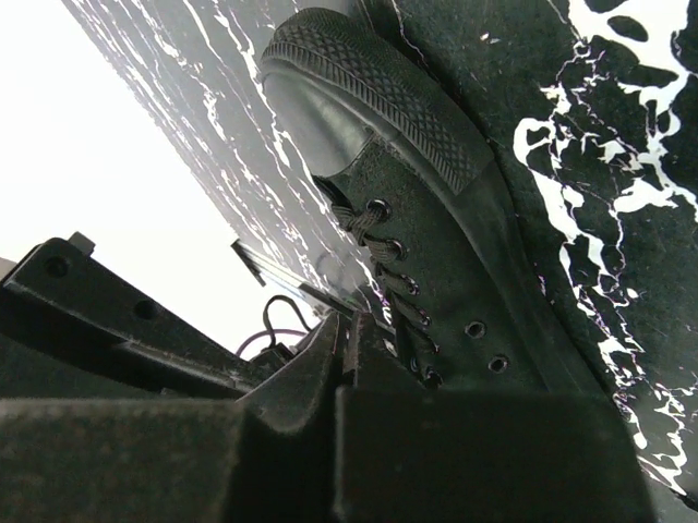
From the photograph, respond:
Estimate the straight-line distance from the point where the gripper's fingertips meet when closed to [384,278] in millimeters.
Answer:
53

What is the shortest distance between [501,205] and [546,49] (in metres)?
0.061

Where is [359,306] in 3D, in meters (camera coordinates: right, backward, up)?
(0.011, -0.465, -0.045)

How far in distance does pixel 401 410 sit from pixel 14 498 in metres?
0.025

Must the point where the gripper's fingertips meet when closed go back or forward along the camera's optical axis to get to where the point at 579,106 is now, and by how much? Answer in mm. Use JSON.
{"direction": "back", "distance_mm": 18}

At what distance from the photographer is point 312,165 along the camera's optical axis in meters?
0.199

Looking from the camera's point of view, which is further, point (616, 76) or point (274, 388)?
point (616, 76)

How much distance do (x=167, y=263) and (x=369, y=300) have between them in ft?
1.325

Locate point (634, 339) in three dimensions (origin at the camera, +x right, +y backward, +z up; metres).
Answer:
(0.113, -0.180, -0.031)

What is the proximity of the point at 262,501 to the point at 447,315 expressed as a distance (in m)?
0.141

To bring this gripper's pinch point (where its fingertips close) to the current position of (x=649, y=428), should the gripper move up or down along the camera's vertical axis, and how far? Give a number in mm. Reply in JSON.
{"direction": "down", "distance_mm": 61}

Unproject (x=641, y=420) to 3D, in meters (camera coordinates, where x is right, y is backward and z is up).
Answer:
(0.138, -0.214, -0.075)

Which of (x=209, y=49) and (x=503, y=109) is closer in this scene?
(x=503, y=109)

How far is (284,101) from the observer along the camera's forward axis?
18.0 cm

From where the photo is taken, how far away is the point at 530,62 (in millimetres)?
134

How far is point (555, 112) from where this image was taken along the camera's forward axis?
139 mm

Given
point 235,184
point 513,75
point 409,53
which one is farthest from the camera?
point 235,184

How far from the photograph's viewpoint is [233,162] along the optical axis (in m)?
0.449

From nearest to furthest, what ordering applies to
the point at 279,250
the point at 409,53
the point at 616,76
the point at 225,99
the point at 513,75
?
the point at 616,76 → the point at 513,75 → the point at 409,53 → the point at 225,99 → the point at 279,250

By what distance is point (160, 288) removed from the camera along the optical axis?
0.710m

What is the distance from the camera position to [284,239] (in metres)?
0.505

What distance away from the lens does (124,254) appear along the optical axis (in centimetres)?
67.3

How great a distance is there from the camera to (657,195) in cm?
13.1

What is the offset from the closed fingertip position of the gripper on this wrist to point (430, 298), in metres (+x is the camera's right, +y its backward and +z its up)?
(0.031, -0.031, 0.005)

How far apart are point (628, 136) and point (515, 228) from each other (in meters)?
0.065

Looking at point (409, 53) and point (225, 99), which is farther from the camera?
point (225, 99)

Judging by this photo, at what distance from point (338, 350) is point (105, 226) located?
63.5cm
